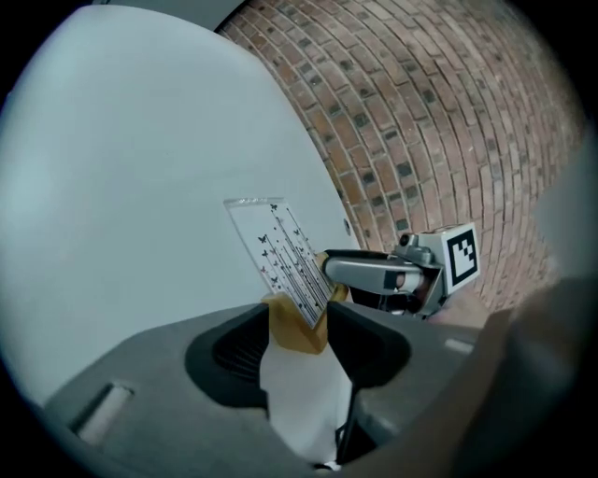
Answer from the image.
Q: Give me the range from the camera to the wooden strip at column 297, row 327. In inches, please. Round it.
A: 4 inches
Q: Point column 312, row 218 closer than 4 inches to the lens? Answer yes or no.
A: no
Q: The wooden strip at column 297, row 327 is how far from point column 324, row 293 (inches)? Round it.
A: 2 inches
Q: Check which of point column 324, row 293 and point column 310, row 312 is farther from the camera.
A: point column 324, row 293
